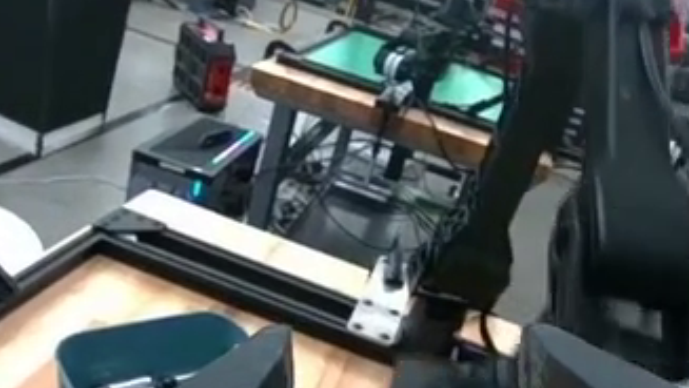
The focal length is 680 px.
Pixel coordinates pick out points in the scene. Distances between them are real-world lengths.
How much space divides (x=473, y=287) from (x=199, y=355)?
259mm

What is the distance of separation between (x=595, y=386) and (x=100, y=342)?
517 millimetres

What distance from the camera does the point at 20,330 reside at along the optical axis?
0.592m

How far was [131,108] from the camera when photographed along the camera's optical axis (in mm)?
3837

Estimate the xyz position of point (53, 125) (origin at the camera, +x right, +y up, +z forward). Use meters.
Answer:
(-1.328, 0.309, 3.159)

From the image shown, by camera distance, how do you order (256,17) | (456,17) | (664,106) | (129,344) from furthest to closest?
(256,17) > (456,17) > (129,344) > (664,106)

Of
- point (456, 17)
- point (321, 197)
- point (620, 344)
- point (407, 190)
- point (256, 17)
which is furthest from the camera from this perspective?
point (256, 17)

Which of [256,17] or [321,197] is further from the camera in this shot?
[256,17]

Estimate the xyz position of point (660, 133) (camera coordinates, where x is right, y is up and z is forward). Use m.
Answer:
(0.181, 0.034, 0.390)

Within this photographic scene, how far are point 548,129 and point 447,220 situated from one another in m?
0.137

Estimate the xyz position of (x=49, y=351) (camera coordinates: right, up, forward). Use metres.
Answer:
(-0.252, -0.135, 0.578)

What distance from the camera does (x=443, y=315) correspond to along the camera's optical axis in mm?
670

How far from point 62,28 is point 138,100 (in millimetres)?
1010

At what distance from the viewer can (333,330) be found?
697 mm

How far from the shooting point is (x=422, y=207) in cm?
283.9

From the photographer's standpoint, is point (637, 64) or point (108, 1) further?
point (108, 1)

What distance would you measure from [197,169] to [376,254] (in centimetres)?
76.5

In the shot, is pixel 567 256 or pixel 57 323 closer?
pixel 567 256

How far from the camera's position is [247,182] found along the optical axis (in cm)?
208.7

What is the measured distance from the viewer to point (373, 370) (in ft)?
2.223

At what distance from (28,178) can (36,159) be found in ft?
0.676

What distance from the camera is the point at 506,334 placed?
2.607 feet

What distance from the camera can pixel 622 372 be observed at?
0.085 metres
